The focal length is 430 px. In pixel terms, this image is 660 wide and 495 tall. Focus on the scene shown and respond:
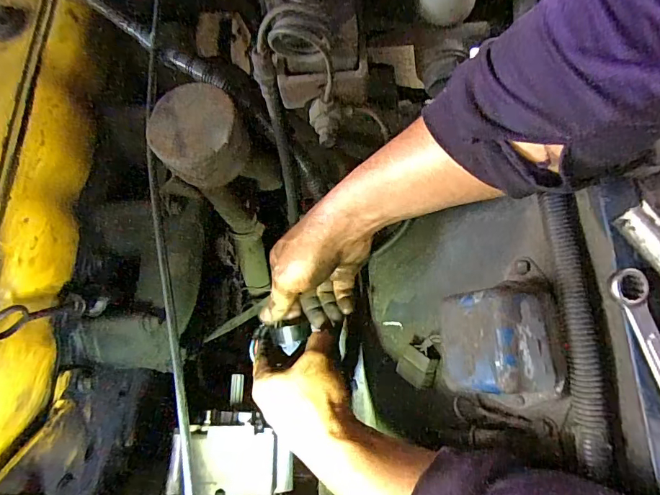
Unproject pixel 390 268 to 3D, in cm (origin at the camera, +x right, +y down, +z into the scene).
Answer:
(6.1, 2.2, 43.7)

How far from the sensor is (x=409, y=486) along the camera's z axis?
0.260 m

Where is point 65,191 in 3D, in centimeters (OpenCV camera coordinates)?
(-25.1, -5.3, 40.8)

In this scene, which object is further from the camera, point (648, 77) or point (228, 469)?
point (228, 469)

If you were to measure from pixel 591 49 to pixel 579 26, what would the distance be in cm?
1.4

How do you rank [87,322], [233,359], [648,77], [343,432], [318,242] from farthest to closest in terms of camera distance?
[233,359], [87,322], [318,242], [343,432], [648,77]

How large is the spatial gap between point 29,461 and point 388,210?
0.340 metres

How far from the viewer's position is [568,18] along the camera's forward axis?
0.757 feet

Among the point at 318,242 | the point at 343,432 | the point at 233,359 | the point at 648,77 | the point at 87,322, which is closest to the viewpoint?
the point at 648,77

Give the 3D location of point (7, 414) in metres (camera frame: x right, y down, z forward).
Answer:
(-0.250, 0.130, 0.333)

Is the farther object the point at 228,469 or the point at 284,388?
the point at 228,469

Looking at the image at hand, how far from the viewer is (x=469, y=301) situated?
277 mm

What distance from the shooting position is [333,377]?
0.355 meters

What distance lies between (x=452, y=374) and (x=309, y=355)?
0.131 metres

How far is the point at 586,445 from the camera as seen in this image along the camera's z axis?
25.4cm

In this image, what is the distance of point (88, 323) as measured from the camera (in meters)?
0.405

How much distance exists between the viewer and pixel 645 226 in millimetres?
255

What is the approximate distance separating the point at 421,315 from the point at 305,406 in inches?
5.31

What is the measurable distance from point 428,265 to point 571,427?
0.177 metres

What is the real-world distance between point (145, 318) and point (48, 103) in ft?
0.719

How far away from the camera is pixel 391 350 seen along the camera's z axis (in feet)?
1.386

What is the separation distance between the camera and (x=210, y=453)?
0.423 meters
